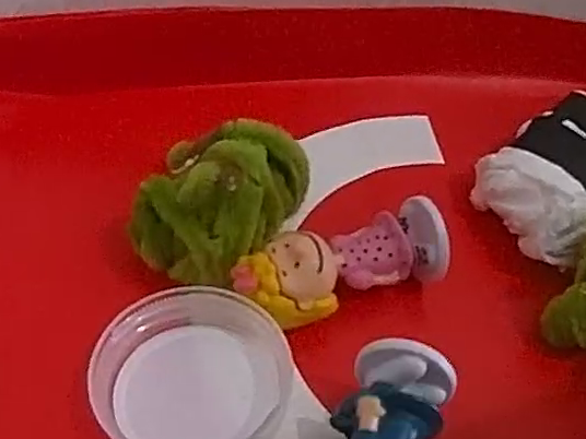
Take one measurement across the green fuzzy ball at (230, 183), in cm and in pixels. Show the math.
Actual size ≈ 4.1 cm
Opposite edges: (153, 268), (281, 129)
Apparent size = sqrt((281 - 153)^2 + (268 - 129)^2) = 189 px
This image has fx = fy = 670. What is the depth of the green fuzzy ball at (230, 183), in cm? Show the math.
Depth = focal length * actual size / apparent size = 670 * 4.1 / 189 = 14.5 cm
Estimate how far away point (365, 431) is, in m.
0.12
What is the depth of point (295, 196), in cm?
14.9
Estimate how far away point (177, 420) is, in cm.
13.0
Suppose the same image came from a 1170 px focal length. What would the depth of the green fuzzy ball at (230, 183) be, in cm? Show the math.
Depth = focal length * actual size / apparent size = 1170 * 4.1 / 189 = 25.4 cm
